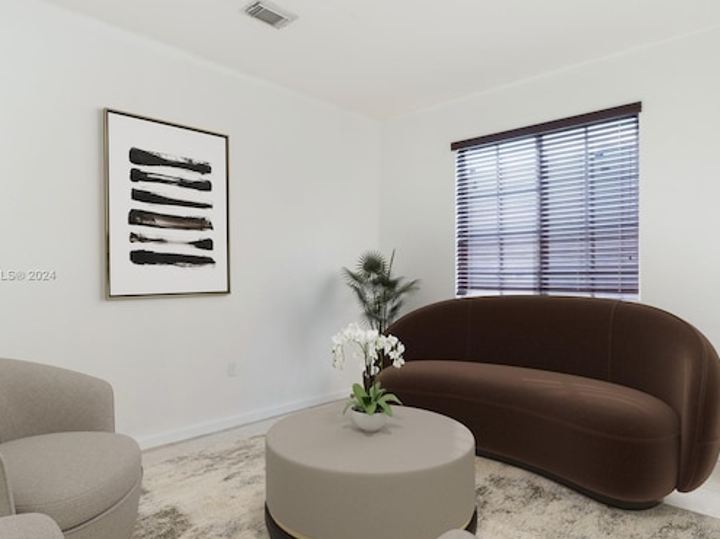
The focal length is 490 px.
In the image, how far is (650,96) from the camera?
3683 millimetres

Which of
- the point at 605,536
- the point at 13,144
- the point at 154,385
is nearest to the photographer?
the point at 605,536

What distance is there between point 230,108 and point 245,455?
2.67 metres

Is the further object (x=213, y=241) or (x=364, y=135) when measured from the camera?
(x=364, y=135)

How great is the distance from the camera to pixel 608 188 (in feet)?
12.8

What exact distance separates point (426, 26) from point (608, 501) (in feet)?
10.0

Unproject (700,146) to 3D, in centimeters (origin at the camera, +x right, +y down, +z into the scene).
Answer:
(229, -84, 347)

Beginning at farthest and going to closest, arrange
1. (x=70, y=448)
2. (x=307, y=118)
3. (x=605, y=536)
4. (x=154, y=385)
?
(x=307, y=118)
(x=154, y=385)
(x=605, y=536)
(x=70, y=448)

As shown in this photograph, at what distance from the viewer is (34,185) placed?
2909 mm

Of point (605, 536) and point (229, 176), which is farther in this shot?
point (229, 176)

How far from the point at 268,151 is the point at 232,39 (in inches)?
39.0

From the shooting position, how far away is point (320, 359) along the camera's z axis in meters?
4.68

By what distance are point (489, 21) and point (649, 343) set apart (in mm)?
2293

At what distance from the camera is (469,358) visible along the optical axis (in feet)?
13.2

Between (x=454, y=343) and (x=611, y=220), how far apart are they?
1.53 metres

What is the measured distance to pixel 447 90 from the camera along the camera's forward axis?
4.53 metres

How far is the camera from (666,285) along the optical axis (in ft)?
11.8

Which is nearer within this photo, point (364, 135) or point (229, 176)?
point (229, 176)

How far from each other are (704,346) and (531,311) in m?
1.24

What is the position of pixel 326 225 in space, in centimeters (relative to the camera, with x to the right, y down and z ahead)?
(-33, -42, 477)

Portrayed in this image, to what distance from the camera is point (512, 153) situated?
442 cm

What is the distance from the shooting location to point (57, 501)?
59.7 inches

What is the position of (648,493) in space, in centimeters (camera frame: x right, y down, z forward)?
(140, 109, 246)
